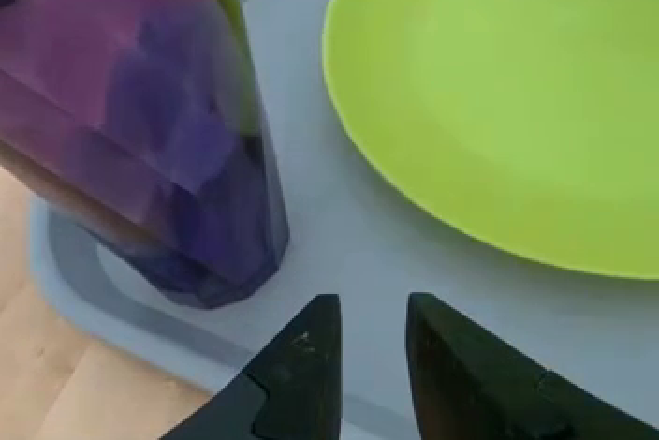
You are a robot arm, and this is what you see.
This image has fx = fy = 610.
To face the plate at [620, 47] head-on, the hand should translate five inches right and one inch up.
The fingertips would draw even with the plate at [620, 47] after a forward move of seven inches.
